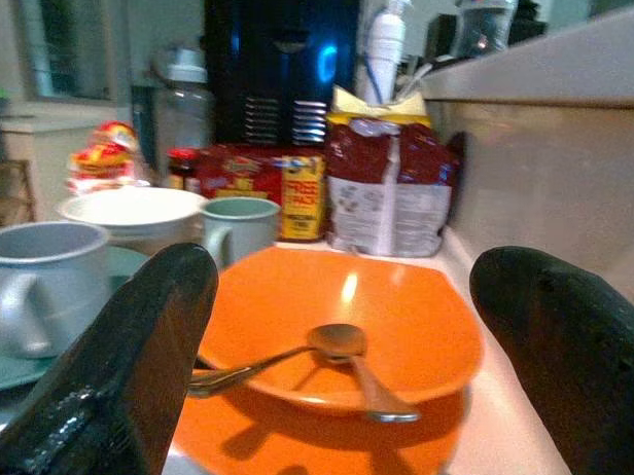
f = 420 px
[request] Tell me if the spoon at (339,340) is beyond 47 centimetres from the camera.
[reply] no
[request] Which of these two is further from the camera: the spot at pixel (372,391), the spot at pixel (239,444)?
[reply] the spot at pixel (239,444)
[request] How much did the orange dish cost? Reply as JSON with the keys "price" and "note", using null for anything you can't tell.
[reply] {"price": null, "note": "The photo can't tell what the dish cost."}
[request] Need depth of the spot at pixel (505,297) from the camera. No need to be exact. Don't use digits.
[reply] nine centimetres
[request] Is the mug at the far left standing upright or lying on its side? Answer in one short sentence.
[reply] It is standing upright.
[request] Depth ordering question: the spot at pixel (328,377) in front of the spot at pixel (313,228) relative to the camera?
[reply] yes
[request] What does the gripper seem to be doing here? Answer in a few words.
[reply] Probably handling dishes or cutlery
